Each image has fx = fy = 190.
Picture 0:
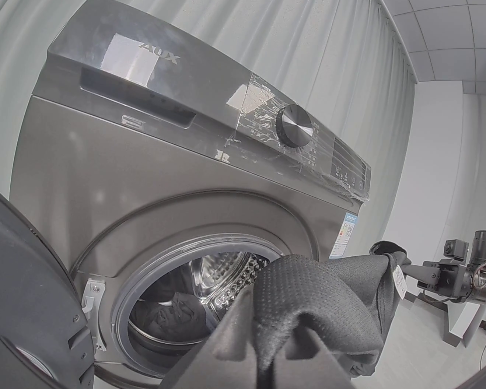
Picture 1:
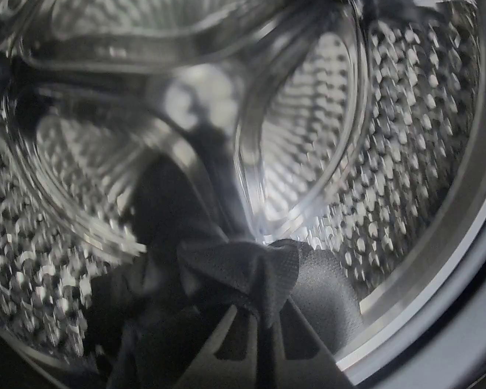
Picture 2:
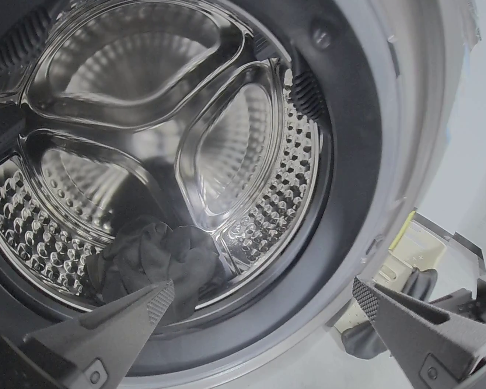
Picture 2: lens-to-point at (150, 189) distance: 339 mm
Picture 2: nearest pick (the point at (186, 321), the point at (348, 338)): the point at (186, 321)
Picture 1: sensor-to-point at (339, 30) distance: 186 mm
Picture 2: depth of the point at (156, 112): 280 mm
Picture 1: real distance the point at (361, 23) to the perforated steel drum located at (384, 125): 155 mm
